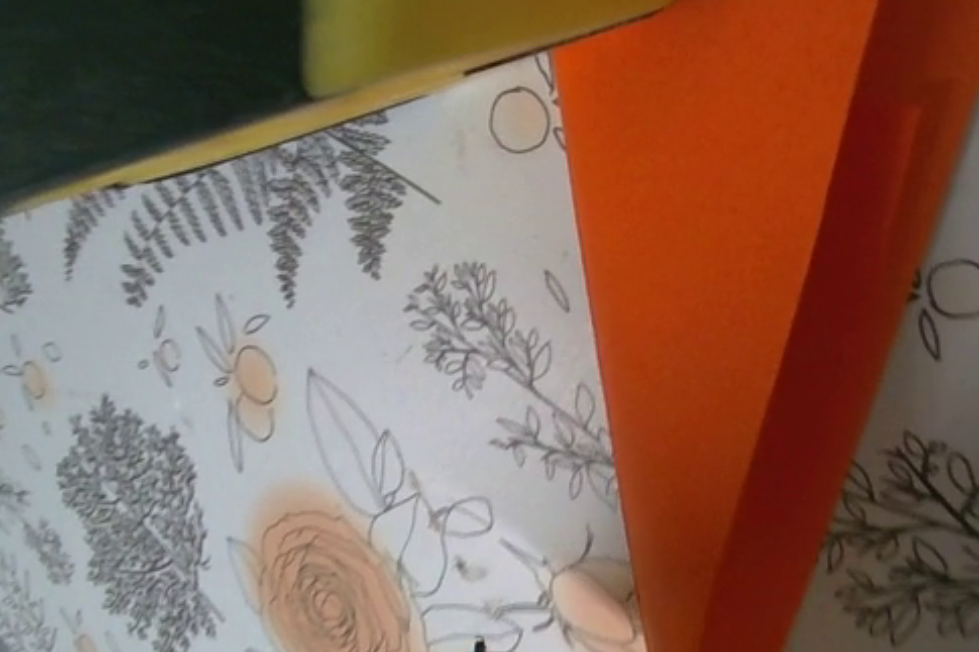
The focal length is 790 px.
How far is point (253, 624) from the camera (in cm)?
15.8
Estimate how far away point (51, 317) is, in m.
0.175
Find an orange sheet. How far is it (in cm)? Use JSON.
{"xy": [768, 130], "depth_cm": 7.6}
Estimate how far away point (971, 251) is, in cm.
7.4
